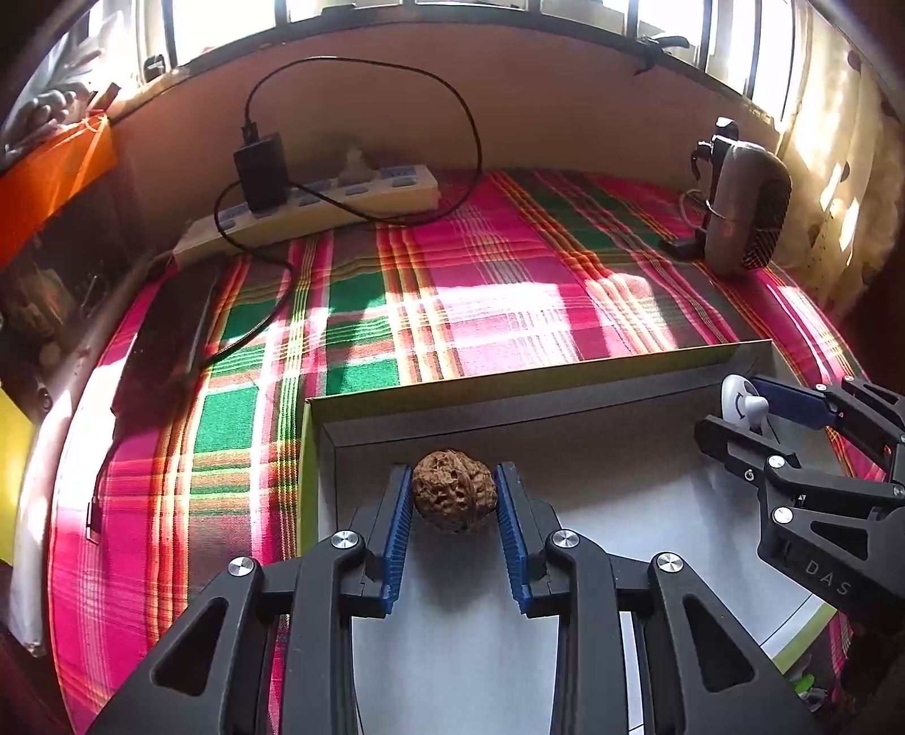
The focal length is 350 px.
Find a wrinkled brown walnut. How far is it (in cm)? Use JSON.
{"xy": [453, 488], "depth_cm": 10.8}
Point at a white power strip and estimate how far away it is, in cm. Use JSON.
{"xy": [400, 190], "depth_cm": 26.1}
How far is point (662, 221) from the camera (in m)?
0.304
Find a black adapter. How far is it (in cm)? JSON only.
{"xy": [259, 159], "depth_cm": 21.8}
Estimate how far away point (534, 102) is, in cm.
30.5
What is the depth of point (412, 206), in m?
0.270
